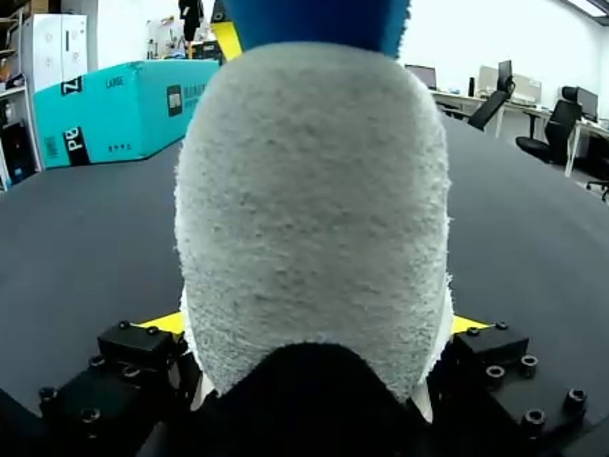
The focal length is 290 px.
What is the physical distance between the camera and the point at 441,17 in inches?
93.47

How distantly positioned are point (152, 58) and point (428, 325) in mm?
3916

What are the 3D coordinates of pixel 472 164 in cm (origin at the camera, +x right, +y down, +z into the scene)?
(24.7, -8.9, 37.0)

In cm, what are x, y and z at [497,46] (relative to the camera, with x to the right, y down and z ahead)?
(235.3, -215.5, 243.7)

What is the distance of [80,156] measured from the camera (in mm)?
395

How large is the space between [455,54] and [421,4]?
696 millimetres

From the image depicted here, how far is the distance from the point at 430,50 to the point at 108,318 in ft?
11.49

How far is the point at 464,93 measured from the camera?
2660 millimetres

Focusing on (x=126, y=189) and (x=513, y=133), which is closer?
(x=126, y=189)

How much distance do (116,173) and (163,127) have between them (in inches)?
5.20

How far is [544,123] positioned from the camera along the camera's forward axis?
2.49 m

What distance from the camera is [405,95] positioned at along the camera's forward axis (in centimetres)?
4.8

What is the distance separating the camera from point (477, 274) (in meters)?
0.17

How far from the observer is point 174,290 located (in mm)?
164

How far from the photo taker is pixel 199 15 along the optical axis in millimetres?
1986

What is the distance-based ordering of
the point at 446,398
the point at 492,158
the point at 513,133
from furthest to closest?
the point at 513,133
the point at 492,158
the point at 446,398

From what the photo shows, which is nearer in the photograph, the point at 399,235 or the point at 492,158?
the point at 399,235
